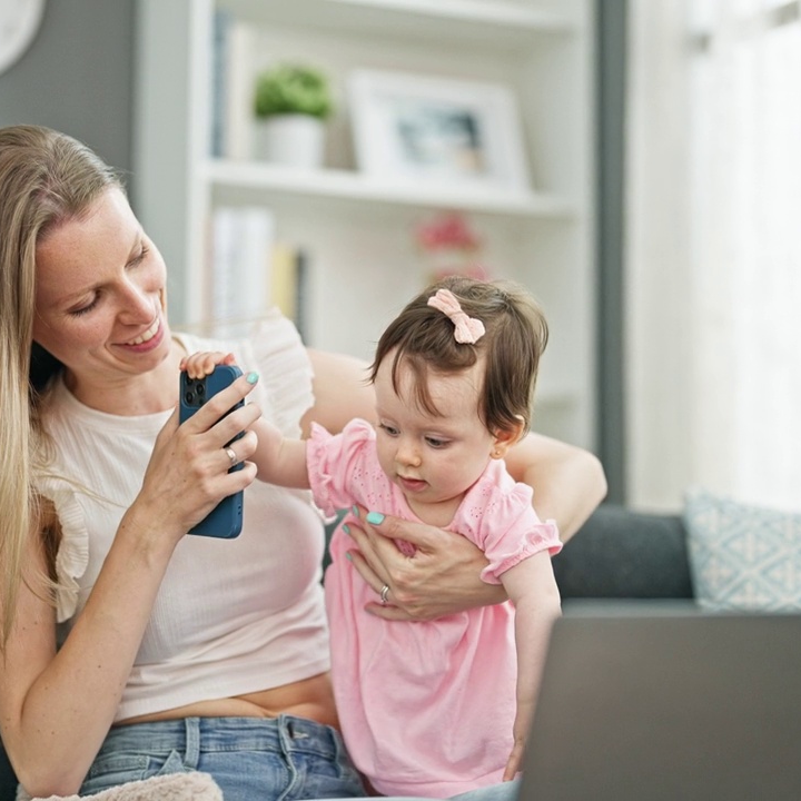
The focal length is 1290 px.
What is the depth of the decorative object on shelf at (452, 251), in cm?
331.6
